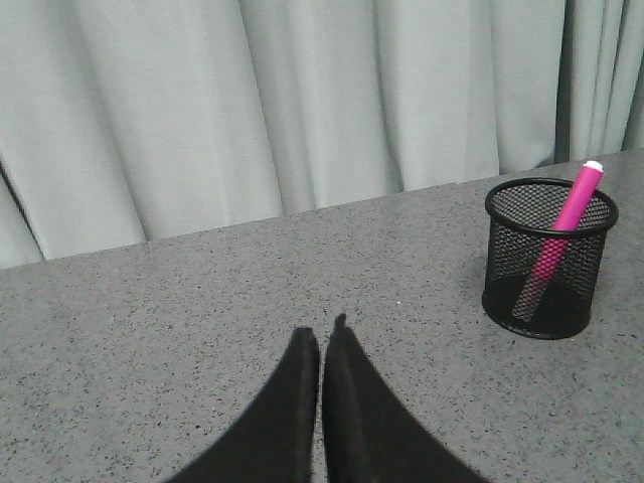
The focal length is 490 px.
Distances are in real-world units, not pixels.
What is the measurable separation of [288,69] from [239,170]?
120 mm

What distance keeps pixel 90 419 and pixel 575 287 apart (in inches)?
13.98

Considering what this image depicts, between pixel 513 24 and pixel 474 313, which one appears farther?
pixel 513 24

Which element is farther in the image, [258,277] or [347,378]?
[258,277]

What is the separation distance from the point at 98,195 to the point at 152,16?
19.0cm

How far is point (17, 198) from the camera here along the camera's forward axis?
0.519 m

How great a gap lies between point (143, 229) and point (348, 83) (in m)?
0.287

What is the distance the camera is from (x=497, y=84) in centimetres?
62.2

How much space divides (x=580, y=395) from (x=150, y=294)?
36.7 cm

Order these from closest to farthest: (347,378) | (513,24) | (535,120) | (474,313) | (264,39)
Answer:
(347,378)
(474,313)
(264,39)
(513,24)
(535,120)

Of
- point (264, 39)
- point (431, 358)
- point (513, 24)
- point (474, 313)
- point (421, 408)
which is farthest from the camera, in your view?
point (513, 24)

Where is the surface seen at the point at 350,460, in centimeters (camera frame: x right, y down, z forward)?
(0.4, 3.1, 6.6)

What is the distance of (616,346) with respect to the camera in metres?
0.367

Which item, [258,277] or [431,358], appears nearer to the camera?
[431,358]

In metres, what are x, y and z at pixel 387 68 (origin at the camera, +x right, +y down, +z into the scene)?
(0.075, -0.174, 0.569)

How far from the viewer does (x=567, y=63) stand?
62.9cm

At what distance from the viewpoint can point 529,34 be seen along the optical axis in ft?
1.960

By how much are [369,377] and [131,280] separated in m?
0.456

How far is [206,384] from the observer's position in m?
0.370

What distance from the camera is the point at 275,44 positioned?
52.4 centimetres

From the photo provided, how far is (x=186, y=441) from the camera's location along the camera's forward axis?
0.329 meters

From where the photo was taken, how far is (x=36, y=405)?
1.205ft

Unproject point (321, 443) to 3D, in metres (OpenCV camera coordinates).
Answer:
(0.000, 0.046, 0.104)
